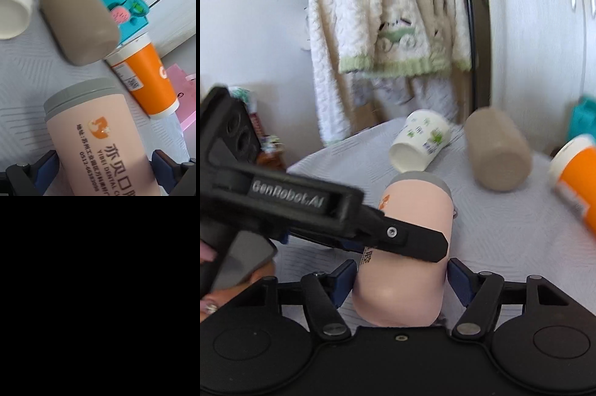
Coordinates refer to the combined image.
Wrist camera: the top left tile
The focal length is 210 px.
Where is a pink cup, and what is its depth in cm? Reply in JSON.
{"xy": [101, 145], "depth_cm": 12.3}
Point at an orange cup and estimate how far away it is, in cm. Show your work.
Pixel: (147, 78)
Endpoints: (128, 91), (164, 68)
Apparent size = √((164 - 128)² + (91 - 68)²) = 43 px
Physical size ≈ 7.1 cm
Distance from the camera = focal length × physical size / apparent size = 210 × 7.1 / 43 = 34.7 cm
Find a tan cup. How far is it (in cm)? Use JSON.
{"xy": [79, 18], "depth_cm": 22.0}
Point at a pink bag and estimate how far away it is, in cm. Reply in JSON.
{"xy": [189, 94], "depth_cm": 92.5}
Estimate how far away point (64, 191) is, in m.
0.153
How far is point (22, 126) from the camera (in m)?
0.155
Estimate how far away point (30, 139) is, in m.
0.155
